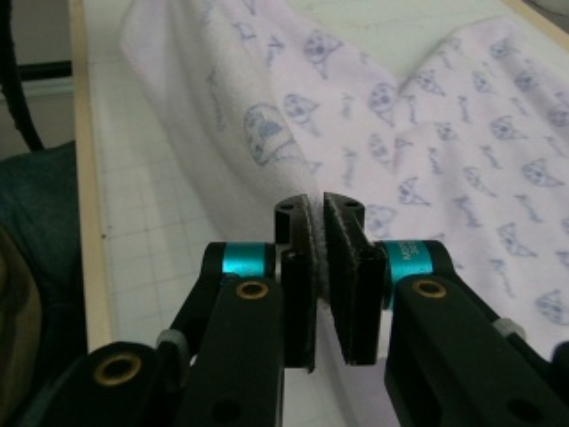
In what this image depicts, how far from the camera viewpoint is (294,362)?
0.083m

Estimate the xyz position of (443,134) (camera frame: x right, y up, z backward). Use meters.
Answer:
(0.134, 0.067, -0.329)

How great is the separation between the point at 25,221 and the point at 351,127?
0.306 m

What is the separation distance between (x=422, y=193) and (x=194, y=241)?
16.6cm

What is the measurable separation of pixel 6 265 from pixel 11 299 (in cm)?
3.0

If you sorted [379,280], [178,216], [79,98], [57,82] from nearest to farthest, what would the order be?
[379,280], [178,216], [79,98], [57,82]

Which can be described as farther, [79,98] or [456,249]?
[79,98]

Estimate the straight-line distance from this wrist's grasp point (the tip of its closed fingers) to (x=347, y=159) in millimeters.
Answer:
177

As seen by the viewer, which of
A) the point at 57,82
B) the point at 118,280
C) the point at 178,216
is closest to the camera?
the point at 118,280

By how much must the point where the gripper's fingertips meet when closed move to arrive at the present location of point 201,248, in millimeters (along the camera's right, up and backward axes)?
(-58, -13, -129)

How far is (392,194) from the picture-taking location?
10.85 inches

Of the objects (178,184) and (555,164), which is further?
(555,164)

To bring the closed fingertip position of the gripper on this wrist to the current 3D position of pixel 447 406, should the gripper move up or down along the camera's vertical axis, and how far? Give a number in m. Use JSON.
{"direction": "down", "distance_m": 0.018}

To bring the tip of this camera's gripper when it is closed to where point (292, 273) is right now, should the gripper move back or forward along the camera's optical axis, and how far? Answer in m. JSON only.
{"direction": "back", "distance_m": 0.033}

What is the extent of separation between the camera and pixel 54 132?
116.7cm

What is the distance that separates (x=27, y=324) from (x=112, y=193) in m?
0.135

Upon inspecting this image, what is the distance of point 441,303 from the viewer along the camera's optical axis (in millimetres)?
68

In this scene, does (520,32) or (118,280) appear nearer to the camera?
(118,280)

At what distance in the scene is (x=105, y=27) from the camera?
38.2 centimetres

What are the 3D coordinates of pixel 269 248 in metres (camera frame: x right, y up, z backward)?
(-0.003, -0.008, -0.088)

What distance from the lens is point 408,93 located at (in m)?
0.344

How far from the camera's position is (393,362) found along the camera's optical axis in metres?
0.075

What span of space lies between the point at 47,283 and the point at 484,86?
44.7 cm

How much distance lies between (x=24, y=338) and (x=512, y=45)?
1.802 feet

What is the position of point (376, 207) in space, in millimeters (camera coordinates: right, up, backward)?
(62, 4, -264)

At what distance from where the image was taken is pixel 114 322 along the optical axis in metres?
0.209

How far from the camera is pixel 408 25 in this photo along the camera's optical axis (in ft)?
1.456
